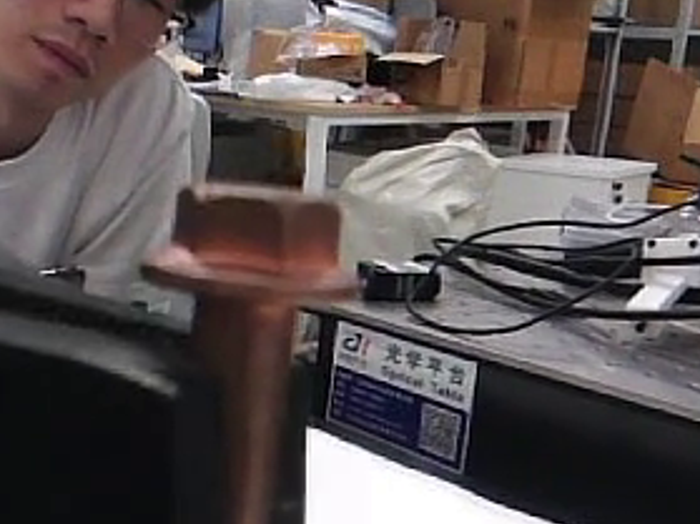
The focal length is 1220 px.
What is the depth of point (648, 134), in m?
3.01
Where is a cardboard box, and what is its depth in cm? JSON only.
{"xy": [435, 73], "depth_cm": 271.2}
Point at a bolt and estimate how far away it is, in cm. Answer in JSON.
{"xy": [252, 249], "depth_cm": 10.5}
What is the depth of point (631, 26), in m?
3.33
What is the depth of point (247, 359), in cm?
10.4
